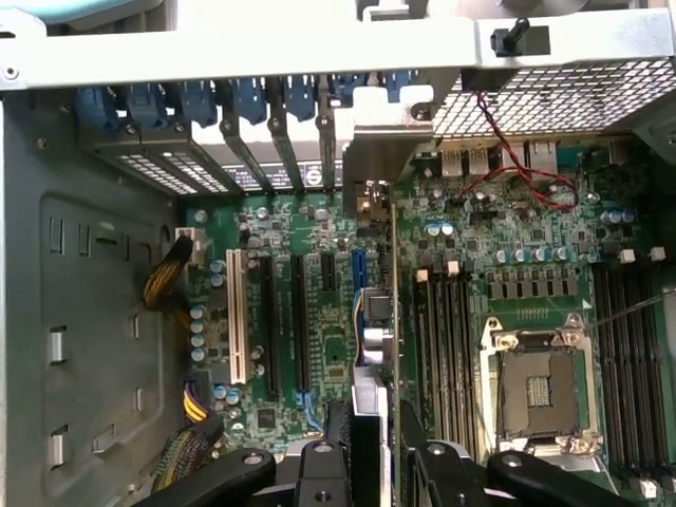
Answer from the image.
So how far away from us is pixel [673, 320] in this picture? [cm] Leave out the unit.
27.8

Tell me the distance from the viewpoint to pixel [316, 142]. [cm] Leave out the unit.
20.4

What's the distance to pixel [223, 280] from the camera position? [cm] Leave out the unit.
27.4

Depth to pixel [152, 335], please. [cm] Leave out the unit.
24.2

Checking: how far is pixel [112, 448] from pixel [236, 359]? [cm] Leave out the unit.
8.6

